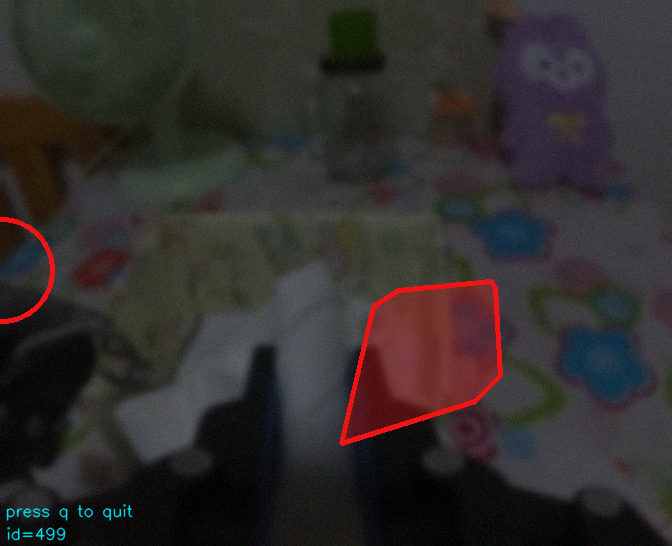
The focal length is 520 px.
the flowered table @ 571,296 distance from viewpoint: 0.401m
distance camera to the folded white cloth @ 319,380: 0.112m
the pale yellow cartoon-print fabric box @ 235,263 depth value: 0.364m
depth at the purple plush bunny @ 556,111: 0.506m
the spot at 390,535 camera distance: 0.067m
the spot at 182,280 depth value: 0.365m
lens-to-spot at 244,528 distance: 0.068m
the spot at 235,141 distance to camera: 0.656m
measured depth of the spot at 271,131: 0.708m
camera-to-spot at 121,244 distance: 0.511m
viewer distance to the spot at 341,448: 0.106m
